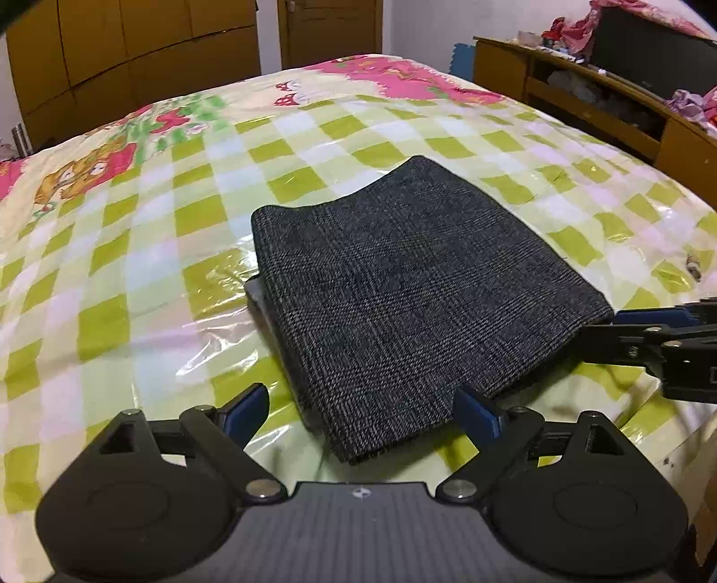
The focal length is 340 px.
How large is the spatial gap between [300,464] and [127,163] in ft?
1.886

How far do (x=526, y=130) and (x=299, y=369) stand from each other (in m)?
0.611

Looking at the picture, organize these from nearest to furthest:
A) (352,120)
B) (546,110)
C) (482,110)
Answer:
(352,120) < (482,110) < (546,110)

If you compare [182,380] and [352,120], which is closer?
[182,380]

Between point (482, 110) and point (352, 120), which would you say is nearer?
point (352, 120)

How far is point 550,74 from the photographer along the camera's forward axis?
969 mm

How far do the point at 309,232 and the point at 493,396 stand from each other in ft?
0.515

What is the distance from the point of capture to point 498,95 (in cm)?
70.7

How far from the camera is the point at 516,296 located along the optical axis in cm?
20.5

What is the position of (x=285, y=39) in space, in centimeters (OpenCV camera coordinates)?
(-60.8, -215.8, 195.9)

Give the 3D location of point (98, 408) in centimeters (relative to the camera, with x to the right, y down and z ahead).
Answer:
(-19.1, 7.1, 17.9)

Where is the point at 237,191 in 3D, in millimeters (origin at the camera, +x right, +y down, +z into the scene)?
(-141, -135, 345)

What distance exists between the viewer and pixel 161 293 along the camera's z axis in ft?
0.798

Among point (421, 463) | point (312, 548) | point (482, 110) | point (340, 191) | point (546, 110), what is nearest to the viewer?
point (312, 548)

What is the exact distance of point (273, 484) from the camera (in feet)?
0.199

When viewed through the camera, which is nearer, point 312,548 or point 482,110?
point 312,548

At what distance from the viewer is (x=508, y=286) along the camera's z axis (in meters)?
0.215

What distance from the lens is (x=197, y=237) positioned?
0.289 meters

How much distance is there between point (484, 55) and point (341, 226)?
1591mm

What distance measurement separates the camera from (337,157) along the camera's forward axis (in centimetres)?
38.6

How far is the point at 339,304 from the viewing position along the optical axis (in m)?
0.194

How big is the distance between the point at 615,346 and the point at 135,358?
298mm

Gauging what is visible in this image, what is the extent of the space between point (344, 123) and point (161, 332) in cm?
38.7
